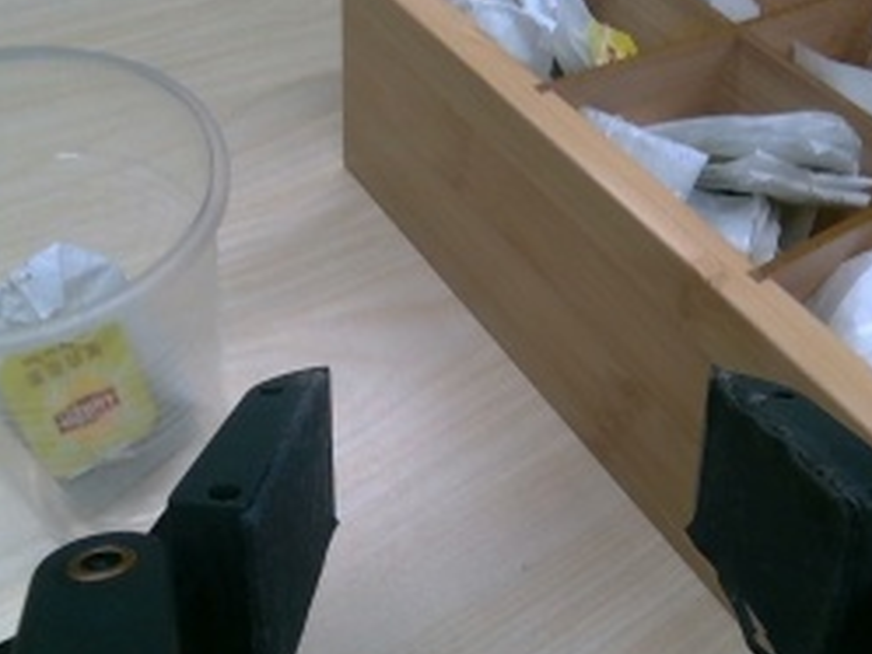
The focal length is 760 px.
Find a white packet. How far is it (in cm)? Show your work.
Location: (814, 138)
Endpoints: (671, 121), (859, 146)
Size in the image = √((859 - 671)² + (146 - 121)²) = 190 px
Real size ≈ 4.5 cm
Distance = focal length · real size / size in the image = 760 · 4.5 / 190 = 18.0 cm
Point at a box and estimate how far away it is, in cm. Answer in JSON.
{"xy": [600, 281], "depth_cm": 17.7}
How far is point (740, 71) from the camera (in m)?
0.212
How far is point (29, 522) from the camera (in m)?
0.184
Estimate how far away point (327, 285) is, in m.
0.239
